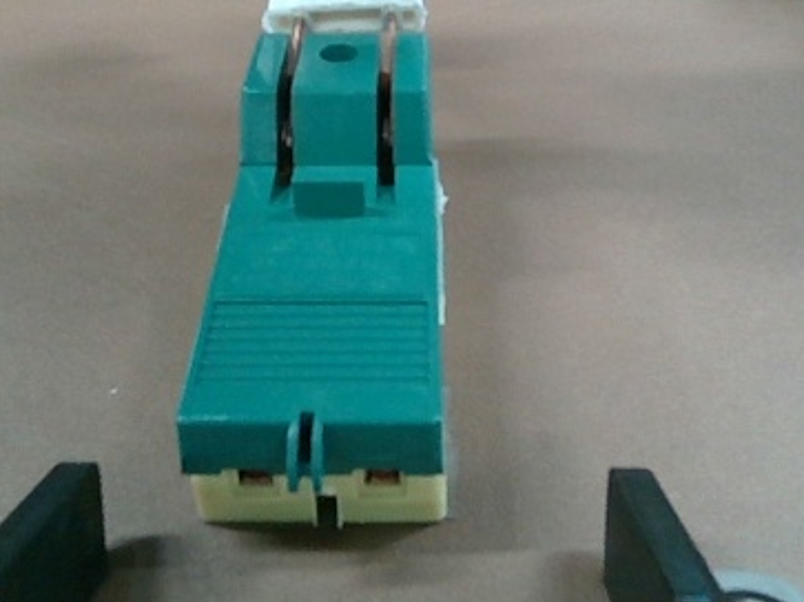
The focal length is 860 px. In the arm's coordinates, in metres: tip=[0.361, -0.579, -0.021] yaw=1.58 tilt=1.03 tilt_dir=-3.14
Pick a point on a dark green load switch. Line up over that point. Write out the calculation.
Dark green load switch: pixel (322, 297)
Going straight down, the gripper lands at: (351, 519)
Gap right in the picture: about -0.005 m
Gap up in the picture: about 0.020 m
Picture right, in the arm's axes = (cos(yaw), sin(yaw)) = (cos(1.58), sin(1.58)) = (-0.009, 1.000)
Picture up, in the arm's axes = (-sin(yaw), cos(yaw)) = (-1.000, -0.009)
Move = gap right * picture right + gap up * picture up = -0.005 * (-0.009, 1.000) + 0.020 * (-1.000, -0.009) = (-0.020, -0.005) m
Goal = tip + move = (0.361, -0.579) + (-0.020, -0.005) = (0.341, -0.584) m
Length of the move = sqrt((-0.020)^2 + (-0.005)^2) = 0.021 m
Lined up before the move (within 0.02 m)? 0.021 >= 0.02, so no
